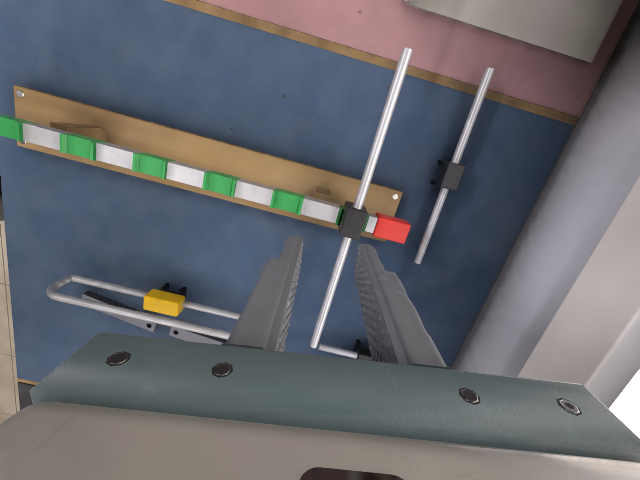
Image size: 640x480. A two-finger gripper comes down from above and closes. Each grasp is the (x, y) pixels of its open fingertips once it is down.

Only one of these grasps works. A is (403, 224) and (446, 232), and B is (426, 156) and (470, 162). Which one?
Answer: B

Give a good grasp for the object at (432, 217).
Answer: [[419, 168], [469, 176]]

